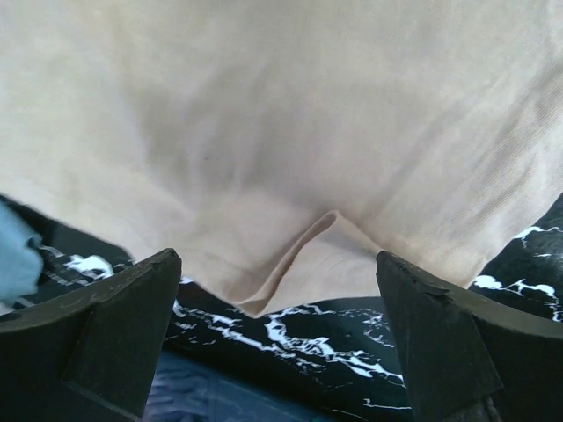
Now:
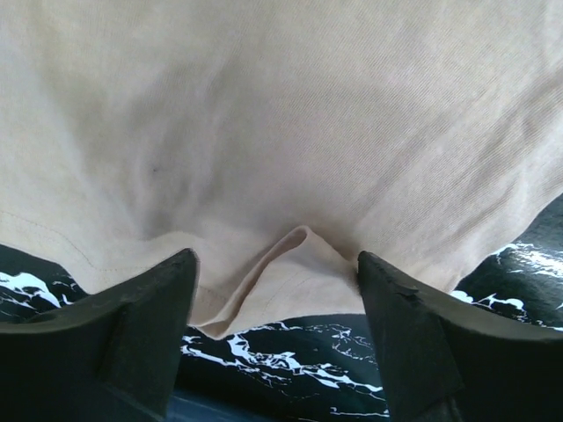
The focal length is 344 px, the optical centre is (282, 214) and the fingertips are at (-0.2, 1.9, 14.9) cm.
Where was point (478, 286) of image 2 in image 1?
[505, 270]
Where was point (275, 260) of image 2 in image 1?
[309, 242]
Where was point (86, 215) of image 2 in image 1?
[147, 201]
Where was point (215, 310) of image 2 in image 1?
[254, 290]
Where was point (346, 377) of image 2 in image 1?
[378, 366]
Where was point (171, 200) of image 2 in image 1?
[219, 186]
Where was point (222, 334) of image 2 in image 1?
[260, 312]
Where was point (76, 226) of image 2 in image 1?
[138, 211]
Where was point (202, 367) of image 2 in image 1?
[241, 352]
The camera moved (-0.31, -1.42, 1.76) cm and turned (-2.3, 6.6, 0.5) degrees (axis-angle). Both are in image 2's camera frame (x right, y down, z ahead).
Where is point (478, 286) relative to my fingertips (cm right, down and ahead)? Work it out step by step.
Same point in image 1: (505, 270)
Lens distortion: small
With the camera's turn undone = (505, 270) rotated by (2.3, -6.6, -0.5) degrees = (452, 251)
Disparity in y = 251 - 286 = -35 px
Pixels from centre = 251 - 214 = 37 px
Depth = (focal length * move down - pixels from centre * move ahead) / disparity = (344 * (-1.42) - 37 * 1.76) / (-35) = (-488.48 - 65.12) / (-35) = -553.6 / (-35) = 15.8 cm
Right of the camera = (x - centre x) * depth / focal length = (478 - 282) * 15.8 / 344 = 9.0 cm
Down from the camera = (y - centre y) * depth / focal length = (286 - 214) * 15.8 / 344 = 3.3 cm
Offset = (right, down, depth) - fingertips = (9.0, 3.3, 15.8) - (-0.2, 1.9, 14.9) = (9.2, 1.4, 0.9) cm
Between the fingers? no
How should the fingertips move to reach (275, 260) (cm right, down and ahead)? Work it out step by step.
Same point in image 1: (309, 242)
Lens distortion: small
With the camera's turn undone = (309, 242) rotated by (2.3, -6.6, -0.5) degrees = (269, 228)
Disparity in y = 228 - 260 = -32 px
Pixels from centre = 228 - 214 = 14 px
Depth = (focal length * move down - pixels from centre * move ahead) / disparity = (344 * (-1.42) - 14 * 1.76) / (-32) = (-488.48 - 24.64) / (-32) = -513.12 / (-32) = 16.0 cm
Right of the camera = (x - centre x) * depth / focal length = (275 - 282) * 16.0 / 344 = -0.3 cm
Down from the camera = (y - centre y) * depth / focal length = (260 - 214) * 16.0 / 344 = 2.1 cm
Offset = (right, down, depth) - fingertips = (-0.3, 2.1, 16.0) - (-0.2, 1.9, 14.9) = (-0.1, 0.2, 1.1) cm
Between the fingers? maybe
